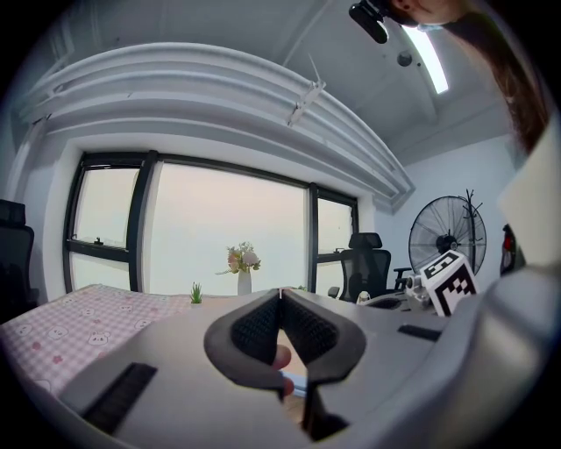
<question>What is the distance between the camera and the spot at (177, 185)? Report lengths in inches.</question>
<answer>About 38.6 inches.</answer>
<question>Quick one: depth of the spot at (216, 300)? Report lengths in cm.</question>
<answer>About 63.8 centimetres.</answer>
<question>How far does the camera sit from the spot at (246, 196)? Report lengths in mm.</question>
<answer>About 1257 millimetres.</answer>
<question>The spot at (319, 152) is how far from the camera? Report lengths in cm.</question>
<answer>About 125.7 centimetres.</answer>
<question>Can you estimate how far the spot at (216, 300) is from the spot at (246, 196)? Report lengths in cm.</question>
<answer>About 93.0 centimetres.</answer>
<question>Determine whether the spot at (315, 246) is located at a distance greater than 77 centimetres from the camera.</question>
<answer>Yes.</answer>
